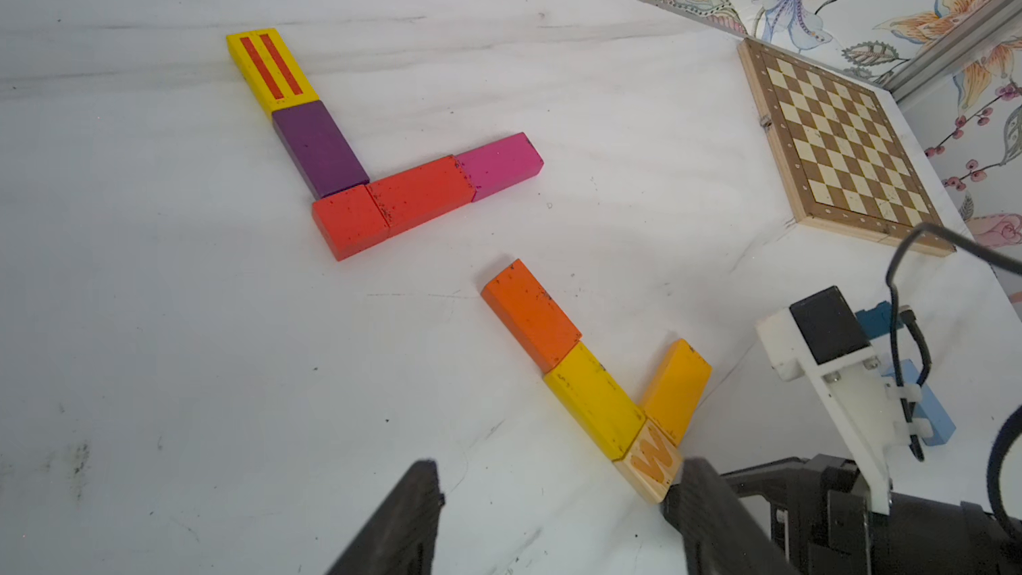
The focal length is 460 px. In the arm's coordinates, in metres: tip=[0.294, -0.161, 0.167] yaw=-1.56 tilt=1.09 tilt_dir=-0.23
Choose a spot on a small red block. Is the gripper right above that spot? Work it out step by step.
Small red block: at (349, 219)
Where the gripper would land: (430, 518)
Offset right in the image ≈ -0.066 m
Offset up in the image ≈ 0.131 m
Image right, in the arm's axes = (cos(yaw), sin(yaw)) = (cos(-1.56), sin(-1.56)) = (0.011, -1.000)
Image up, in the arm's axes = (-sin(yaw), cos(yaw)) = (1.000, 0.011)
Move = offset right × image right + offset up × image up = -0.066 × (0.011, -1.000) + 0.131 × (1.000, 0.011) = (0.130, 0.067) m
Goal = tip + move = (0.294, -0.161) + (0.130, 0.067) = (0.424, -0.094) m
Distance to move = √(0.130² + 0.067²) = 0.146 m
Lined up (within 0.02 m)? 0.146 ≥ 0.02, so no
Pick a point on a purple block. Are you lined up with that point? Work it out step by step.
Purple block: at (313, 140)
Where the gripper would land: (430, 518)
Offset right in the image ≈ -0.095 m
Offset up in the image ≈ 0.174 m
Image right, in the arm's axes = (cos(yaw), sin(yaw)) = (cos(-1.56), sin(-1.56)) = (0.011, -1.000)
Image up, in the arm's axes = (-sin(yaw), cos(yaw)) = (1.000, 0.011)
Move = offset right × image right + offset up × image up = -0.095 × (0.011, -1.000) + 0.174 × (1.000, 0.011) = (0.173, 0.097) m
Goal = tip + move = (0.294, -0.161) + (0.173, 0.097) = (0.467, -0.064) m
Distance to move = √(0.173² + 0.097²) = 0.198 m
Lined up (within 0.02 m)? 0.198 ≥ 0.02, so no
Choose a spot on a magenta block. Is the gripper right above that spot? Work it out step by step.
Magenta block: at (502, 163)
Where the gripper would land: (430, 518)
Offset right in the image ≈ 0.017 m
Offset up in the image ≈ 0.195 m
Image right, in the arm's axes = (cos(yaw), sin(yaw)) = (cos(-1.56), sin(-1.56)) = (0.011, -1.000)
Image up, in the arm's axes = (-sin(yaw), cos(yaw)) = (1.000, 0.011)
Move = offset right × image right + offset up × image up = 0.017 × (0.011, -1.000) + 0.195 × (1.000, 0.011) = (0.195, -0.015) m
Goal = tip + move = (0.294, -0.161) + (0.195, -0.015) = (0.489, -0.176) m
Distance to move = √(0.195² + (-0.015)²) = 0.196 m
Lined up (within 0.02 m)? 0.196 ≥ 0.02, so no
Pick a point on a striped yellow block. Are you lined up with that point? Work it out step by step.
Striped yellow block: at (264, 59)
Where the gripper would land: (430, 518)
Offset right in the image ≈ -0.134 m
Offset up in the image ≈ 0.220 m
Image right, in the arm's axes = (cos(yaw), sin(yaw)) = (cos(-1.56), sin(-1.56)) = (0.011, -1.000)
Image up, in the arm's axes = (-sin(yaw), cos(yaw)) = (1.000, 0.011)
Move = offset right × image right + offset up × image up = -0.134 × (0.011, -1.000) + 0.220 × (1.000, 0.011) = (0.219, 0.136) m
Goal = tip + move = (0.294, -0.161) + (0.219, 0.136) = (0.513, -0.025) m
Distance to move = √(0.219² + 0.136²) = 0.258 m
Lined up (within 0.02 m)? 0.258 ≥ 0.02, so no
